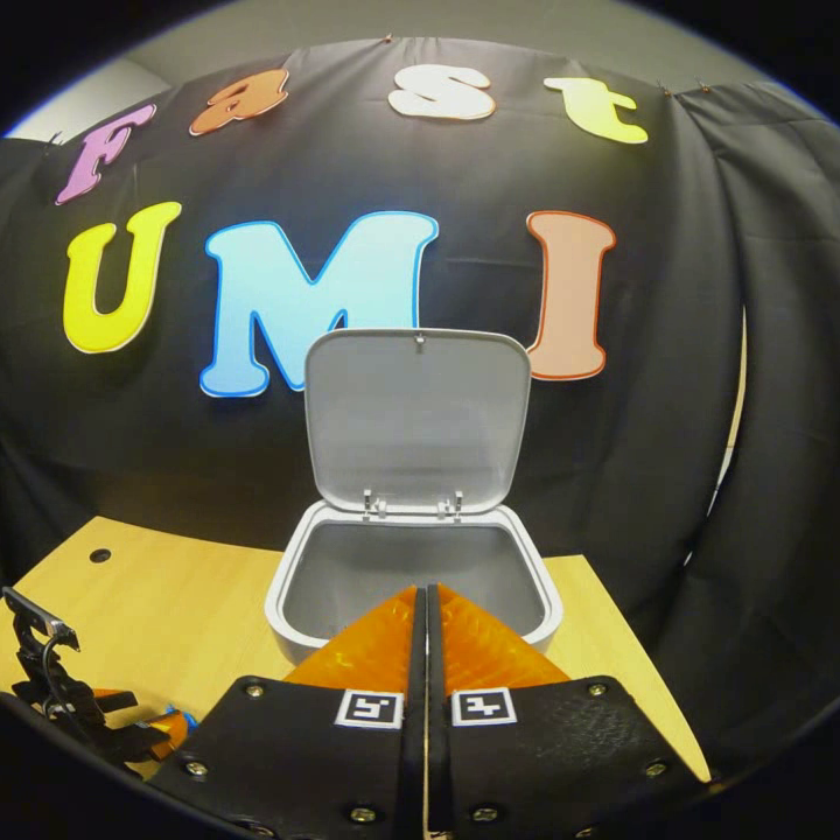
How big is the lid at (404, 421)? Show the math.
Actual span ~ 19.7 cm
Edge pixels: (307, 421), (524, 421)
Span in pixels = 524 - 307 = 217 px
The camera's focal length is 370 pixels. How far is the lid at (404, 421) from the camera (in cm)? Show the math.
Depth = focal length * actual span / span in pixels = 370 * 19.7 / 217 = 33.6 cm
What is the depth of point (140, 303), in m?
0.439
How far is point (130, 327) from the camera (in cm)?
44.9
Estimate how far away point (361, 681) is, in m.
0.075
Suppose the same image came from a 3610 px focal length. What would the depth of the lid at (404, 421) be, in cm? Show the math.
Depth = focal length * actual span / span in pixels = 3610 * 19.7 / 217 = 327.7 cm
